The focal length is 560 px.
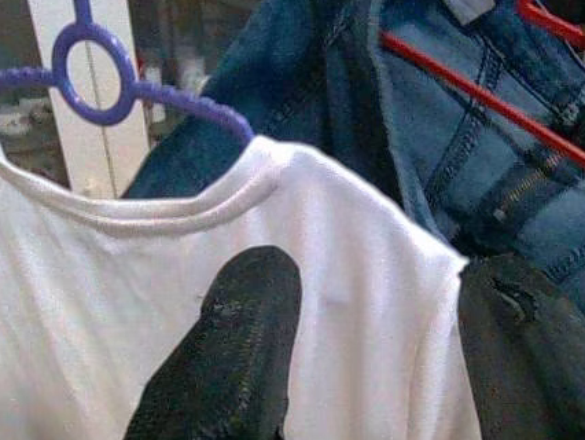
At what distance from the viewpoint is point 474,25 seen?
0.323 m

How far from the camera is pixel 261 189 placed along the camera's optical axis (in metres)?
0.253

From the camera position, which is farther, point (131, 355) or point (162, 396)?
point (131, 355)

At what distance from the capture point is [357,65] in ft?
0.922

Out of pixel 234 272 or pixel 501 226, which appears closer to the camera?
pixel 234 272

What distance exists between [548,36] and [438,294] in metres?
0.185

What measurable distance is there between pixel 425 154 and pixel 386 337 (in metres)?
0.129

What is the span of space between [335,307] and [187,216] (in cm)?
8.4

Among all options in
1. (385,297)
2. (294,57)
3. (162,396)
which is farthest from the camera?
(294,57)

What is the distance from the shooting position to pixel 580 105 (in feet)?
1.024

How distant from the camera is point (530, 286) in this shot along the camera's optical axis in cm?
7.8

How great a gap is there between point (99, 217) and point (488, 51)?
23.7 cm

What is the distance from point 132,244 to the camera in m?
0.293

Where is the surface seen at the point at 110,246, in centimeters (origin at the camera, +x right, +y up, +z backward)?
(-9.5, -1.4, -29.9)

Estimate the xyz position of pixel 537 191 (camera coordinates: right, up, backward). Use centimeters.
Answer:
(13.5, 1.5, -30.1)

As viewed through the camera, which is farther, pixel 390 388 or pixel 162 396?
pixel 390 388

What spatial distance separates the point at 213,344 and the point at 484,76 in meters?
0.295

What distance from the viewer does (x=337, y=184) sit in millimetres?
239

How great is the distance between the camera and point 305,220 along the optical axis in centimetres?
24.9

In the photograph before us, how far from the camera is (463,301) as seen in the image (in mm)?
96

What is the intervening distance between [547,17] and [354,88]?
98 millimetres

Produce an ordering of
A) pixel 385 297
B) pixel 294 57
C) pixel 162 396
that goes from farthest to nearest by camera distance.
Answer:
pixel 294 57 > pixel 385 297 > pixel 162 396

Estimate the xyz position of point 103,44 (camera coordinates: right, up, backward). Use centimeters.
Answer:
(-8.4, 7.8, -25.6)
